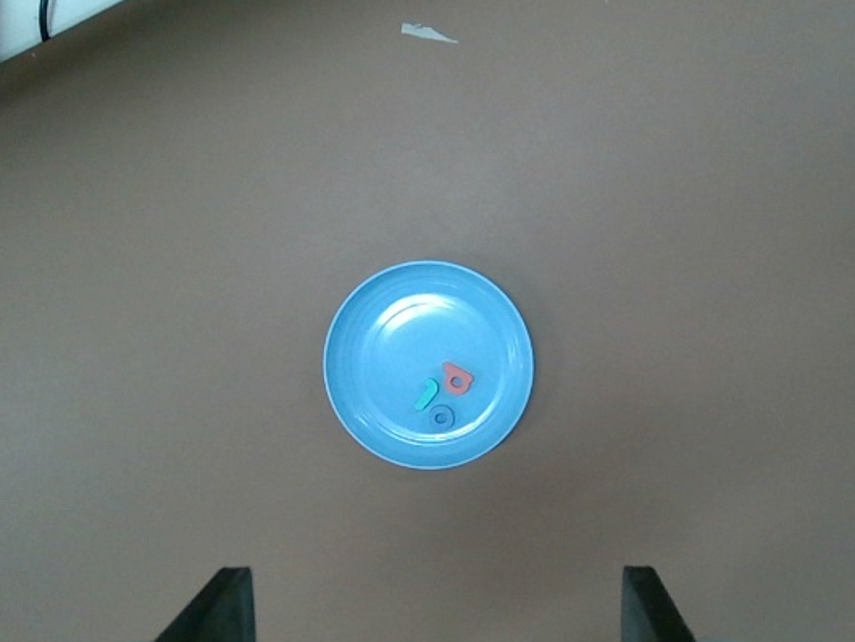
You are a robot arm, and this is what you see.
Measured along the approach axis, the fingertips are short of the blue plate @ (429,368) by 44.4 cm.
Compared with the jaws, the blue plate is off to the left.
